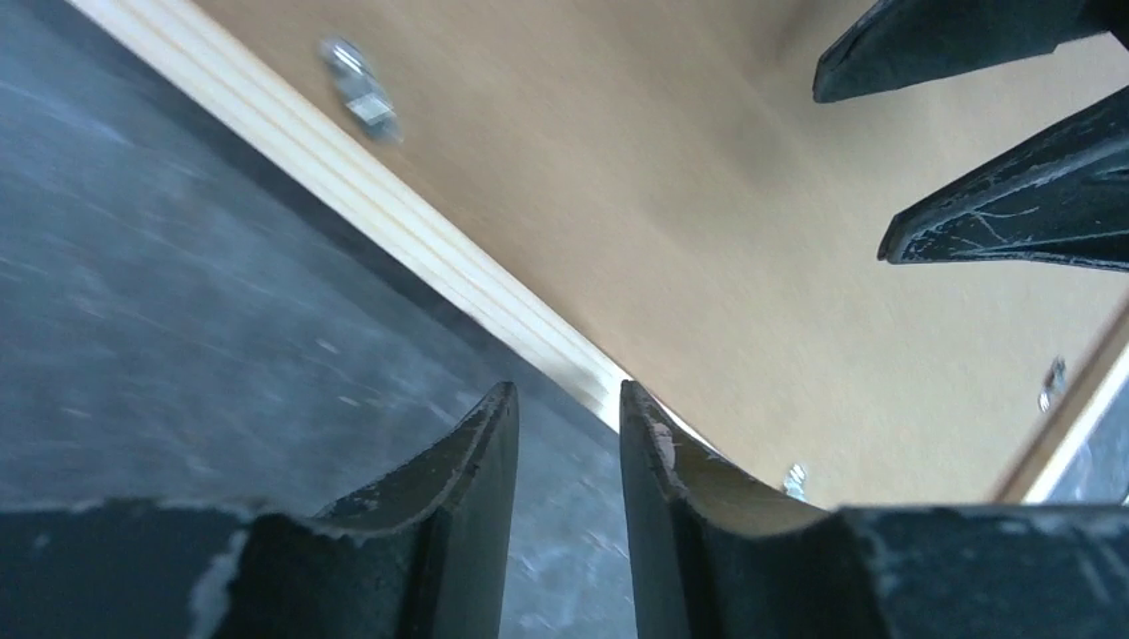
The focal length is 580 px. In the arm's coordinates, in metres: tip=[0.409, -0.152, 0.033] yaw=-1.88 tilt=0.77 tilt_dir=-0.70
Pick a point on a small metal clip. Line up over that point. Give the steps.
Small metal clip: pixel (366, 100)
Where the gripper would land: (562, 390)
Gap right in the picture ~ -0.044 m
Gap up in the picture ~ 0.071 m
Picture right, in the arm's axes = (cos(yaw), sin(yaw)) = (cos(-1.88), sin(-1.88)) = (-0.304, -0.953)
Picture up, in the arm's axes = (-sin(yaw), cos(yaw)) = (0.953, -0.304)
Move = gap right * picture right + gap up * picture up = -0.044 * (-0.304, -0.953) + 0.071 * (0.953, -0.304) = (0.081, 0.020) m
Goal = tip + move = (0.409, -0.152) + (0.081, 0.020) = (0.490, -0.132) m
Distance to move = sqrt(0.081**2 + 0.020**2) = 0.083 m
Lined up to begin with (within 0.02 m)? 0.083 >= 0.02, so no
